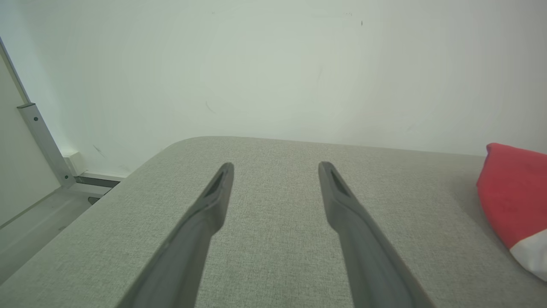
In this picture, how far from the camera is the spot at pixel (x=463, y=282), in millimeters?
189 millimetres
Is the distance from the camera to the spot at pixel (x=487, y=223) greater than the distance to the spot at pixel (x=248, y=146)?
no
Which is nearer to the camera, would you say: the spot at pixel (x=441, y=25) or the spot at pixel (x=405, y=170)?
the spot at pixel (x=405, y=170)
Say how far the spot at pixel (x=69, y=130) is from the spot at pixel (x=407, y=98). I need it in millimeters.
1119 millimetres
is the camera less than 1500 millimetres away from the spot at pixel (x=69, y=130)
yes
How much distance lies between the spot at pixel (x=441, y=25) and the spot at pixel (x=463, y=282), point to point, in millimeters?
547 millimetres
